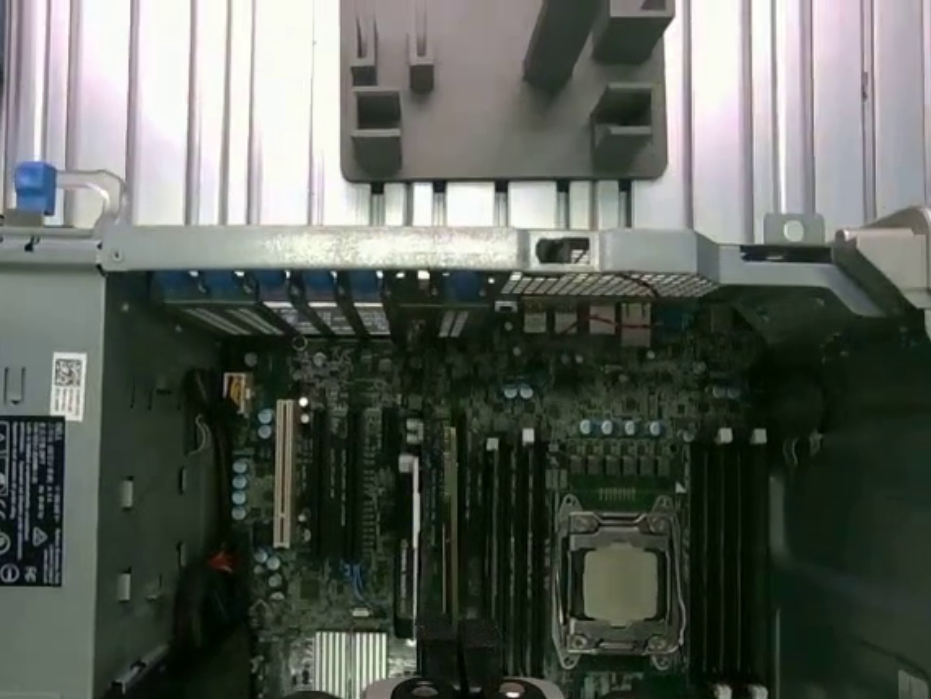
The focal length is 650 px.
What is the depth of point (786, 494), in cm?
37.2
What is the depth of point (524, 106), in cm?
40.8
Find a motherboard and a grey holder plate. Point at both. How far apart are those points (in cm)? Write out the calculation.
Motherboard: at (541, 473), depth ~ 38.4 cm
Grey holder plate: at (440, 98), depth ~ 40.9 cm
Offset across the image ~ 24.3 cm
Depth offset = 40.9 - 38.4 = 2.5 cm
Distance = sqrt(offset across the image**2 + depth offset**2) = sqrt(24.3**2 + 2.5**2) = 24.4 cm
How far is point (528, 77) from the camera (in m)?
0.404
